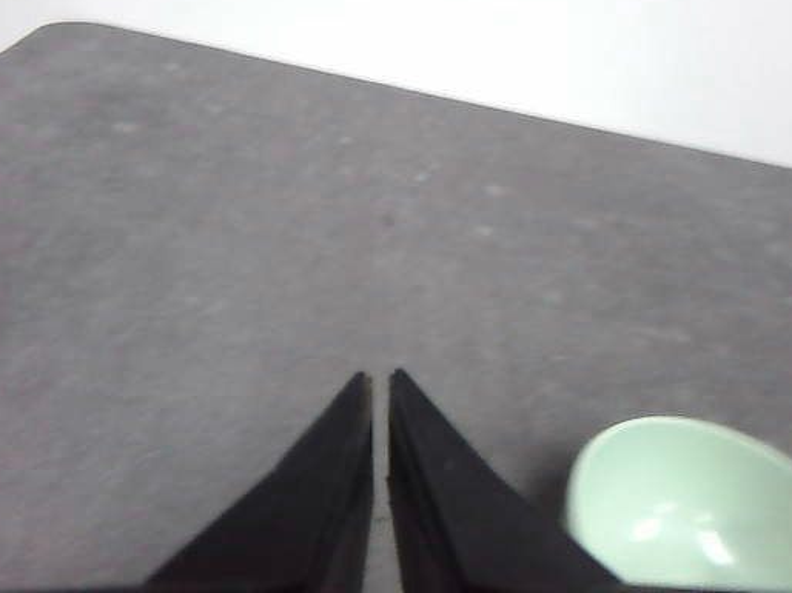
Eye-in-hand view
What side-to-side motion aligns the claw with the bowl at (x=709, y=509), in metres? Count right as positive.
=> 0.149
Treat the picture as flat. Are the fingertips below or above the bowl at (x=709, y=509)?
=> above
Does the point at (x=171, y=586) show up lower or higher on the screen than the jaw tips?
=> lower
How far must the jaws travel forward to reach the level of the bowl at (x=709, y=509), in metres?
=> 0.150
